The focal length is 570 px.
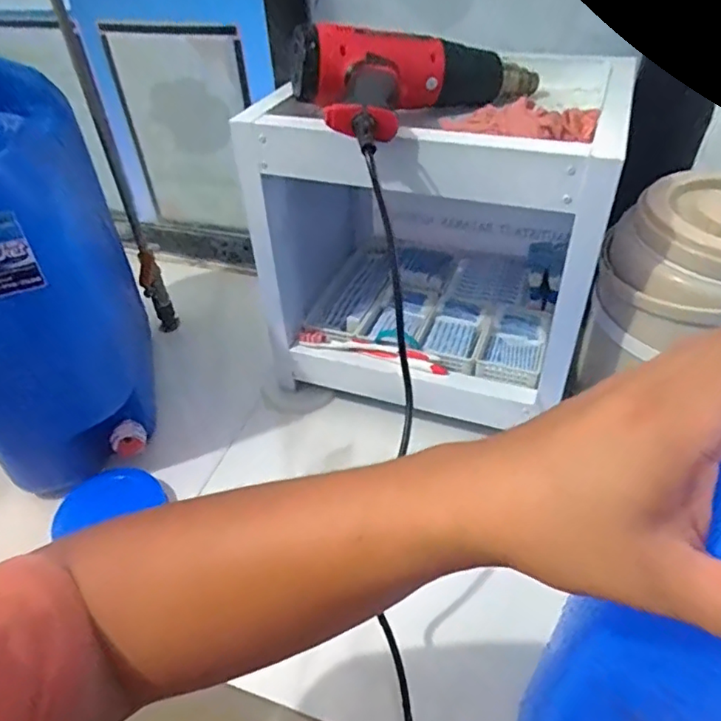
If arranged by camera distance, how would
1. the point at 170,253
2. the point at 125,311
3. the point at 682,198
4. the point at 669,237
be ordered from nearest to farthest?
the point at 669,237
the point at 682,198
the point at 125,311
the point at 170,253

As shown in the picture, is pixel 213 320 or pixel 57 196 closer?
pixel 57 196

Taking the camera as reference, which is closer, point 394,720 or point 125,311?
point 394,720

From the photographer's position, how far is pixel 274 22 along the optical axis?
74.4 cm

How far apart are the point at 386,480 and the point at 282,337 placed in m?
0.474

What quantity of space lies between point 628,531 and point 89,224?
60.9 cm

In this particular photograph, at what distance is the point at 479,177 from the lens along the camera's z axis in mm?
501

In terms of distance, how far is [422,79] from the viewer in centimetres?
58.3

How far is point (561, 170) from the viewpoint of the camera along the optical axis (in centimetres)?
46.1

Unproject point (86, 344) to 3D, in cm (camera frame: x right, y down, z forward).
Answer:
(-29.6, -1.7, 61.7)

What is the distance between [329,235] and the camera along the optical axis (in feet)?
2.538

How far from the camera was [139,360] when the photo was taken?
715mm

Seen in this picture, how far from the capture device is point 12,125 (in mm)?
488

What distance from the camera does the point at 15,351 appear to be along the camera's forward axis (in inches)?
22.31

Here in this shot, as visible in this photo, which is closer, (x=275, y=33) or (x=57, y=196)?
(x=57, y=196)

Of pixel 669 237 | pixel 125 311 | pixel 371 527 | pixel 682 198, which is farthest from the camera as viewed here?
pixel 125 311

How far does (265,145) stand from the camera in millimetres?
547

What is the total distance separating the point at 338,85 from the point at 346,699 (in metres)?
0.568

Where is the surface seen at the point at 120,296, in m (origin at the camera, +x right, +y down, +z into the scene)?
(-0.280, -0.074, 0.662)

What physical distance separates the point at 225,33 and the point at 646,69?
0.530 m

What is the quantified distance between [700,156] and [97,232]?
0.688m

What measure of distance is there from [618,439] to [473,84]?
20.65 inches

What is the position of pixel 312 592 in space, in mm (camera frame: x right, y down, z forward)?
(-21, 103, 253)
